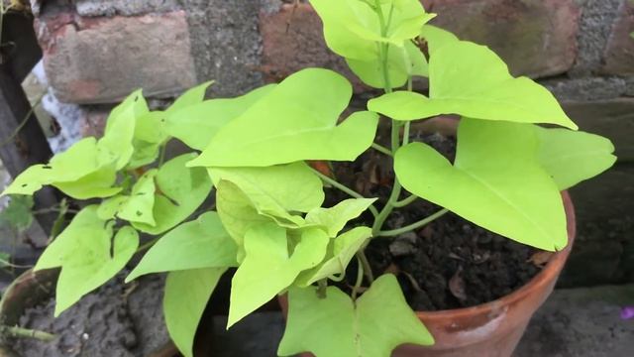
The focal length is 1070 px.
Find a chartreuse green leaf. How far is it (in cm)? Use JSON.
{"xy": [475, 90], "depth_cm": 85.6}
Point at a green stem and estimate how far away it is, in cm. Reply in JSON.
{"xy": [412, 225], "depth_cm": 93.8}
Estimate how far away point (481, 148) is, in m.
0.872
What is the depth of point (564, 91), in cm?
114.5
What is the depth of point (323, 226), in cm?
84.0
